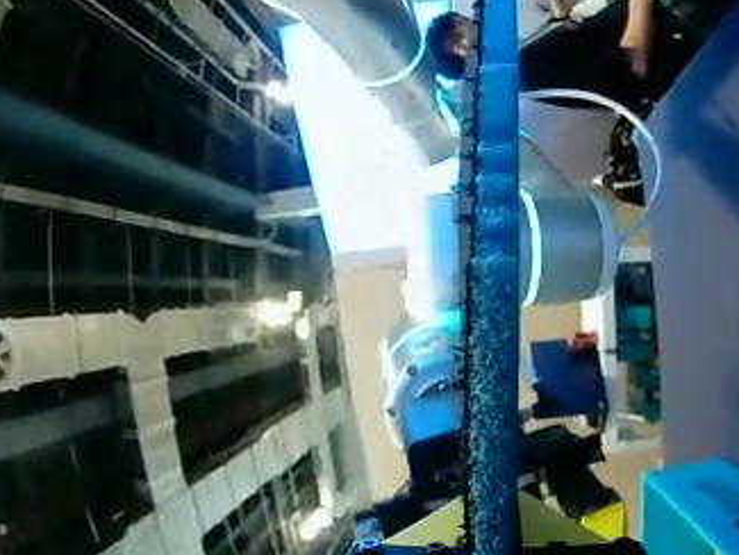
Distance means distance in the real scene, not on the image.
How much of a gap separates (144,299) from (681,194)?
4.70 m

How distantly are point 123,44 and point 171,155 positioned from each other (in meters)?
1.37

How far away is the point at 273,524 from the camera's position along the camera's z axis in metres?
5.69

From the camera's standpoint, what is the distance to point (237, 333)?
564.6 centimetres

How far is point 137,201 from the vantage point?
443.1 cm

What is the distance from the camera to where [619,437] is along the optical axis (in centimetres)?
159.6

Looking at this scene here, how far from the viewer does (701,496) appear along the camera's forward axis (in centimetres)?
44.5

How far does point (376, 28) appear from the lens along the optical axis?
1.521ft

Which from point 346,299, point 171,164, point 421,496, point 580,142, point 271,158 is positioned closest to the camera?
point 421,496

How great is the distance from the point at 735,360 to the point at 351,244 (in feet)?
6.03

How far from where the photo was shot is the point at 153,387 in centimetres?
440.1

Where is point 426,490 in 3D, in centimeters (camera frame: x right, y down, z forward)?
(2.5, 10.9, 23.0)

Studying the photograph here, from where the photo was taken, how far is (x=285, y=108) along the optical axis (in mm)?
6560

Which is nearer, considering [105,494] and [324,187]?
[324,187]

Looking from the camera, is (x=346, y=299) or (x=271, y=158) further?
(x=271, y=158)

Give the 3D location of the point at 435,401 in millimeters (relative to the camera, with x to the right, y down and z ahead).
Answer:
(42, 81, 307)

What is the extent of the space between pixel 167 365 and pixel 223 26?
4.03 m
